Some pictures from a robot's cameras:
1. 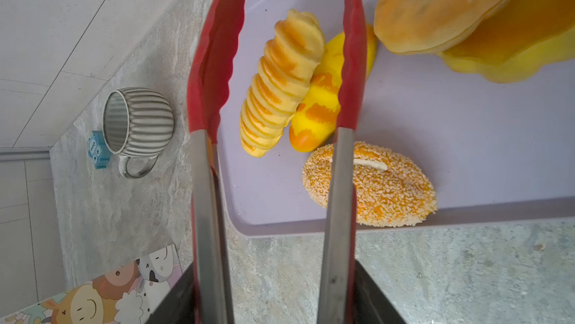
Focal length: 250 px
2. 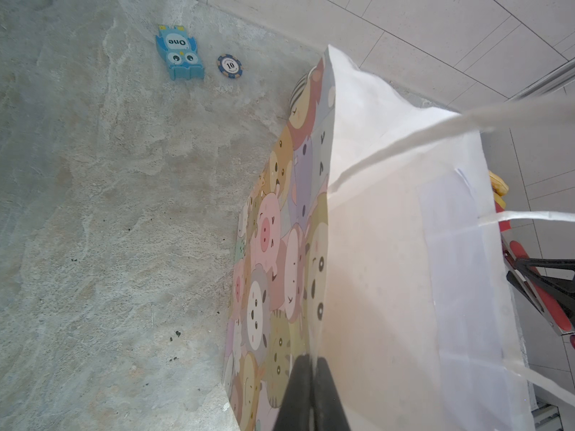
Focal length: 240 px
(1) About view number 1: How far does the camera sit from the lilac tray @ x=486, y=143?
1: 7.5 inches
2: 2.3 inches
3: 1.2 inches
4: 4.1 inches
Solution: 1
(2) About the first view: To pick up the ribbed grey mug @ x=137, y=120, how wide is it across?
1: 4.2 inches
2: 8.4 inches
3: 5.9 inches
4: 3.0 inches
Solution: 1
